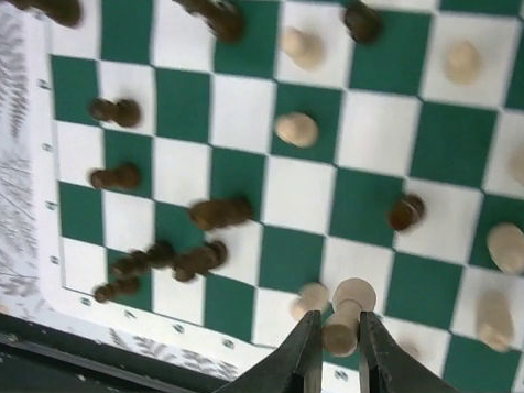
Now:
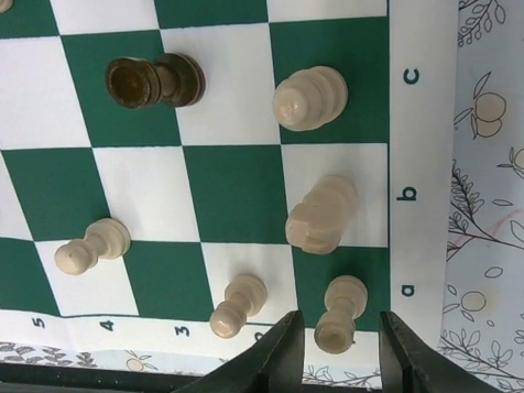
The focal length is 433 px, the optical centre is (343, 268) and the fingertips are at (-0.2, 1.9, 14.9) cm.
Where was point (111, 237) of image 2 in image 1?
[321, 299]
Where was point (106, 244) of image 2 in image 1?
[316, 303]
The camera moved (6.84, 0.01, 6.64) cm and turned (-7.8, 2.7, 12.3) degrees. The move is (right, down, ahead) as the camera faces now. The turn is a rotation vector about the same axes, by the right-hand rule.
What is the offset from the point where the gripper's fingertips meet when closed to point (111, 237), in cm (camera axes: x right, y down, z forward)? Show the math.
In image 1: (321, 299)
Lens distortion: small
Without the rotation = (321, 299) rotated by (7.8, -2.7, -12.3) degrees = (301, 247)
Disparity in x = 301 - 111 = 190 px
Pixels from centre = 301 - 343 = -42 px
Depth = (focal length * move right - pixels from centre * move ahead) / disparity = (433 * 6.84 - (-42) * 6.64) / 190 = (2961.72 - (-278.88)) / 190 = 3240.6 / 190 = 17.1 cm
Right of the camera: about -9.3 cm
Down from the camera: about -1.3 cm
Offset = (right, down, depth) - fingertips = (-9.3, -1.3, 17.1) - (-0.2, 1.9, 14.9) = (-9.1, -3.2, 2.2) cm
Is that point where the fingertips would close? no
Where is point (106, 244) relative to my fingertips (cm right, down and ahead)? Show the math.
In image 1: (316, 303)
Lens distortion: small
Without the rotation = (316, 303) rotated by (7.8, -2.7, -12.3) degrees = (297, 252)
Disparity in x = 297 - 106 = 191 px
Pixels from centre = 297 - 343 = -46 px
Depth = (focal length * move right - pixels from centre * move ahead) / disparity = (433 * 6.84 - (-46) * 6.64) / 191 = (2961.72 - (-305.44)) / 191 = 3267.16 / 191 = 17.1 cm
Right of the camera = (x - centre x) * depth / focal length = (106 - 343) * 17.1 / 433 = -9.4 cm
Down from the camera = (y - centre y) * depth / focal length = (244 - 268) * 17.1 / 433 = -0.9 cm
Offset = (right, down, depth) - fingertips = (-9.4, -0.9, 17.1) - (-0.2, 1.9, 14.9) = (-9.2, -2.8, 2.2) cm
Is that point where the fingertips would close? no
